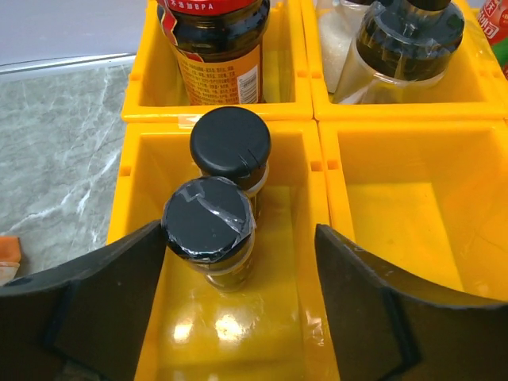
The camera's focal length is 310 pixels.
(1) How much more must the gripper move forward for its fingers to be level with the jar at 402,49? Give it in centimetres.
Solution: The jar at 402,49: 9.4 centimetres.
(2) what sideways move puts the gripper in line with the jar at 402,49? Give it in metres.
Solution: Close to 0.090 metres right.
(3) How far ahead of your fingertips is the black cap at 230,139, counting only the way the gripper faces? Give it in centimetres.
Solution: 3.6 centimetres in the pointing direction.
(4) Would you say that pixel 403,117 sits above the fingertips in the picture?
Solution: Yes.
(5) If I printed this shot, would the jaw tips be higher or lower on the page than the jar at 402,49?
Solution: The jaw tips are lower in the shot.
